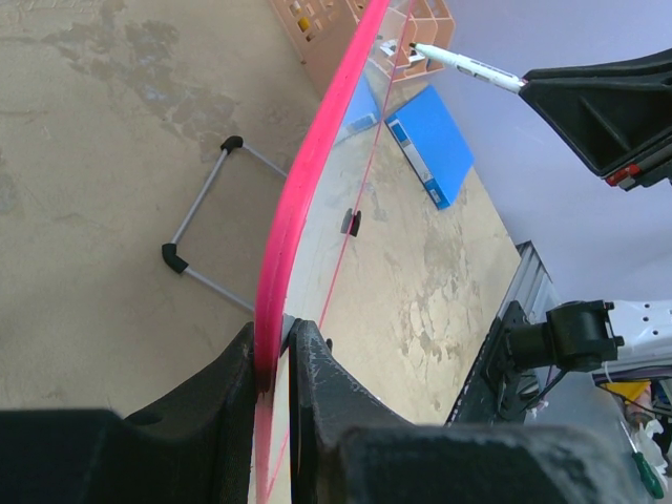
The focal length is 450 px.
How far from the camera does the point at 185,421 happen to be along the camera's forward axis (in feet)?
0.23

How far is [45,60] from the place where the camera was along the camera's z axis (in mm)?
318

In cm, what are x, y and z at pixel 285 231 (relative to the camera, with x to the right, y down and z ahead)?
(-1.2, -0.5, 10.1)

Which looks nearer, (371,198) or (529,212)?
(371,198)

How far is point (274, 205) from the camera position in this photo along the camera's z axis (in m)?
0.45

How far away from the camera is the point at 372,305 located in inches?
20.07

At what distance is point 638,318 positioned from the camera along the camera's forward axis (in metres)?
0.58

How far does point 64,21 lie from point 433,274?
0.50m

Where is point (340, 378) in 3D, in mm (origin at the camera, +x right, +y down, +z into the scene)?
(1, 27, 98)

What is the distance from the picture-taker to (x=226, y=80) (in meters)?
0.45

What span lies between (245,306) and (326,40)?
13.29 inches

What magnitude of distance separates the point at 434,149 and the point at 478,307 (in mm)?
250

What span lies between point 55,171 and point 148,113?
10.0 centimetres

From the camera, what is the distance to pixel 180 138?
38.7cm

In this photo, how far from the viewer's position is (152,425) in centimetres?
6.8

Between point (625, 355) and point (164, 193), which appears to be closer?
point (164, 193)

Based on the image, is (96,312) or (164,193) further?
(164,193)
